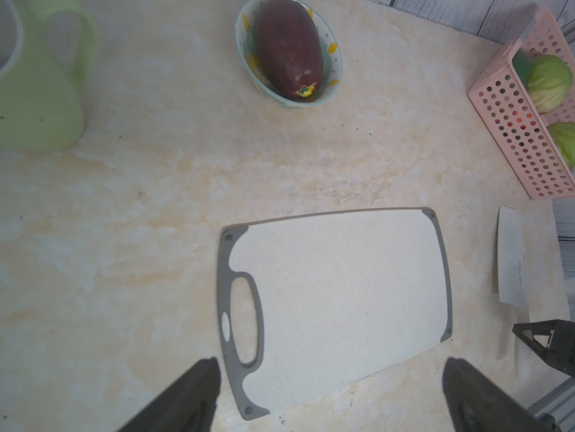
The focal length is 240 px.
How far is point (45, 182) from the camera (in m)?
0.21
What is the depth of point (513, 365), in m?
0.45
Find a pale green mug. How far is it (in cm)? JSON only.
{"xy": [37, 120], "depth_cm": 17.4}
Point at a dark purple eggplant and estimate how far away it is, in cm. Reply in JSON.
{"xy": [288, 42], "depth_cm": 24.6}
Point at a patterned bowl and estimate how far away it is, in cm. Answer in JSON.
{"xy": [245, 26], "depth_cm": 25.8}
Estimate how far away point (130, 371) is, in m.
0.23
